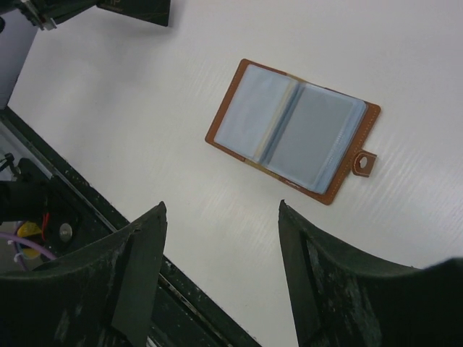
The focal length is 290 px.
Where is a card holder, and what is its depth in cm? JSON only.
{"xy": [301, 131], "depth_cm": 27.9}
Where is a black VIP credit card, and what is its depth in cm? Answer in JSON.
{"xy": [153, 11], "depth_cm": 37.0}
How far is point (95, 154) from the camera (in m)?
0.430
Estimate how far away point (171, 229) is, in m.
0.354
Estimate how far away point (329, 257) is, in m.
0.080
